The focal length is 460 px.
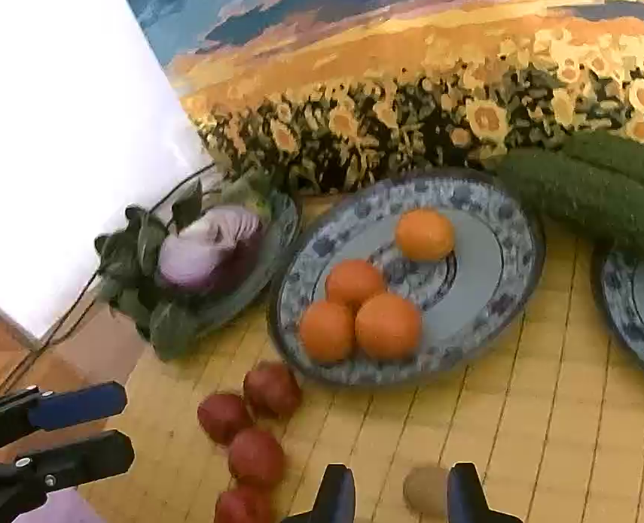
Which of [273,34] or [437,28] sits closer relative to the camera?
[437,28]

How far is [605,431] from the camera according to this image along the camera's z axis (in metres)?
0.165

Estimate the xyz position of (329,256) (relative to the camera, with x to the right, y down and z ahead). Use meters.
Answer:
(0.005, -0.004, 0.328)

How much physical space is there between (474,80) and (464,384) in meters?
0.188

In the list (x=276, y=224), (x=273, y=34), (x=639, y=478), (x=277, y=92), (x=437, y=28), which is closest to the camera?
(x=639, y=478)

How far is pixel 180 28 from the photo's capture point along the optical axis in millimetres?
352

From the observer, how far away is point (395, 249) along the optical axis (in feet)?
0.996

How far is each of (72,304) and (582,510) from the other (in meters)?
0.608

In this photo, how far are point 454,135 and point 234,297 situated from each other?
19.9cm

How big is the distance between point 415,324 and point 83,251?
1.528ft

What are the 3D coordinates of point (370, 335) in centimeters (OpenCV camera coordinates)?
(2.5, 3.7, 23.0)

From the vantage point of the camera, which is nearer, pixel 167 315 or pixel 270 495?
pixel 270 495

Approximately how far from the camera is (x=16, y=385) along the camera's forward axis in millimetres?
520

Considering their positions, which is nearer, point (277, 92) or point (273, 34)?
point (273, 34)

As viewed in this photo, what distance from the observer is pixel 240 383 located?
0.970ft

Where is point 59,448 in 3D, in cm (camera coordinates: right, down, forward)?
(-11.4, 7.0, 16.1)

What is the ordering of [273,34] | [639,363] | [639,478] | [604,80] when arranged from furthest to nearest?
[273,34]
[604,80]
[639,363]
[639,478]

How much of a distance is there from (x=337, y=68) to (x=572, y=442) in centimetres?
28.1

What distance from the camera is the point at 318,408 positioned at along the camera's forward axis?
0.251 m

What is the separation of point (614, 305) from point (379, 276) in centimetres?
12.7

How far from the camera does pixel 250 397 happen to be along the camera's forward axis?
25.0 centimetres

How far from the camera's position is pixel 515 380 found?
0.674ft

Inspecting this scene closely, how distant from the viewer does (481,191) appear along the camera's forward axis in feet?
0.962
